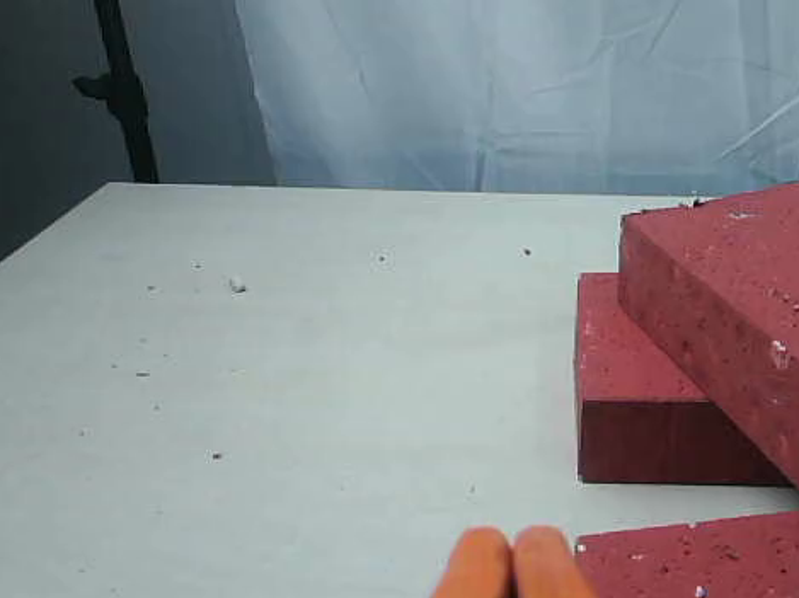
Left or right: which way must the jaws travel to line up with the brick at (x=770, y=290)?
right
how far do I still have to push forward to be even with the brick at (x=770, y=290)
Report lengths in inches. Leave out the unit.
9.1
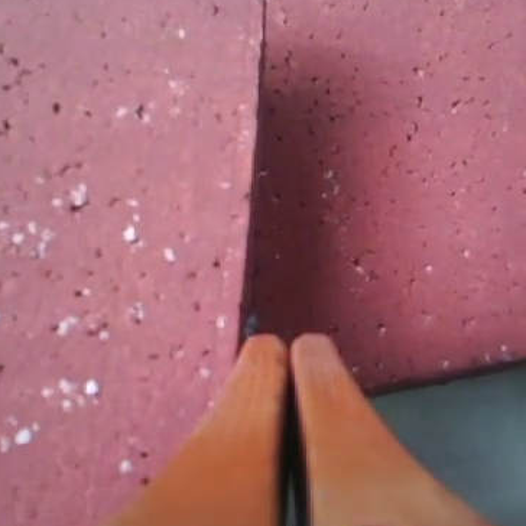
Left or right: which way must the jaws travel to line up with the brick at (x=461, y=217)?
right
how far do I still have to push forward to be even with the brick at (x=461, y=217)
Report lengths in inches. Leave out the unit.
2.8
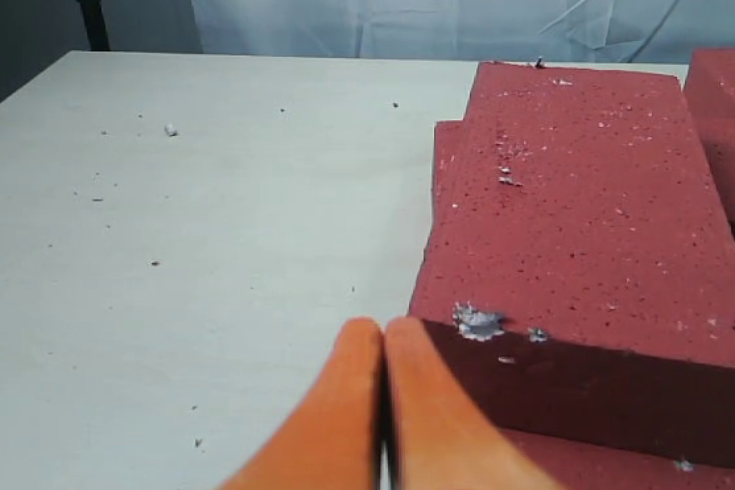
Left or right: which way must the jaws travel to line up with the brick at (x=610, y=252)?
right
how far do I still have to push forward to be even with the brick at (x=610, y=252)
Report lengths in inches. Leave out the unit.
5.4
